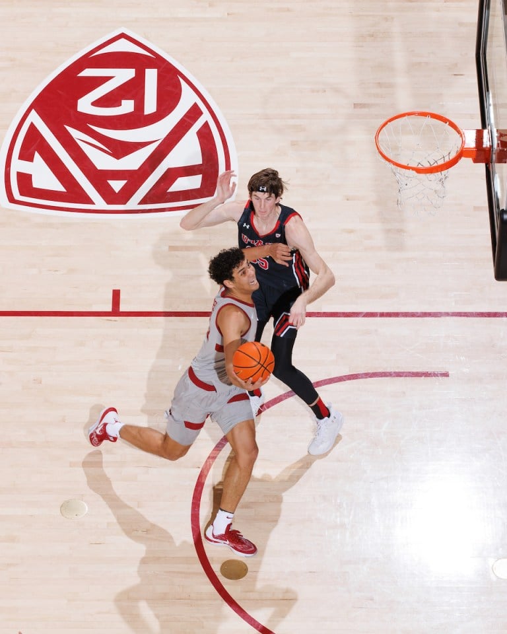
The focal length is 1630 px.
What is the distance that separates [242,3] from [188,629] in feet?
27.2

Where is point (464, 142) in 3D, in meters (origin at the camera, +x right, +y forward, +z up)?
(1.71, 13.23, 1.41)

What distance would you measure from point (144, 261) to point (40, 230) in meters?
1.07

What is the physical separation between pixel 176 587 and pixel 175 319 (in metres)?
3.01

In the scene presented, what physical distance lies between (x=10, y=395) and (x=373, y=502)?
320 cm

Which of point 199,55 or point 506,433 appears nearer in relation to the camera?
point 506,433

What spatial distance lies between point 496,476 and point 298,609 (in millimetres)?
2028

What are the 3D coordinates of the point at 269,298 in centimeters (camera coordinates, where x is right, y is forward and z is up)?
(12, 1289, 15)

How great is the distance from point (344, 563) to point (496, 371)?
245 cm

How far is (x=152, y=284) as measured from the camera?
1477 centimetres

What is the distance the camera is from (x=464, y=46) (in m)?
17.2

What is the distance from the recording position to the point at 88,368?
14.0 metres

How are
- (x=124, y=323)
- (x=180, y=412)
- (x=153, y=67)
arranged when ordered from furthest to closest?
(x=153, y=67) > (x=124, y=323) > (x=180, y=412)

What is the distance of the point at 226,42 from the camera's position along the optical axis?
1744 cm

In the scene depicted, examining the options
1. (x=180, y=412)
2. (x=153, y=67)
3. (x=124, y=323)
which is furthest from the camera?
(x=153, y=67)

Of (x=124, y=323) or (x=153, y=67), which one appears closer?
(x=124, y=323)

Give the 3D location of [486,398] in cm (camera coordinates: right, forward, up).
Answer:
(194, 1359, -68)

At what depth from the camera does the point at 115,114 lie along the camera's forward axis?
16484 mm

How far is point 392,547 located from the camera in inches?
491

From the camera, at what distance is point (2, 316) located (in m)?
14.4

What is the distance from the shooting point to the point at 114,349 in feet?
46.4

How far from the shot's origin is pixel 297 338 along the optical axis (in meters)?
14.2

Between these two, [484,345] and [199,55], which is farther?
[199,55]
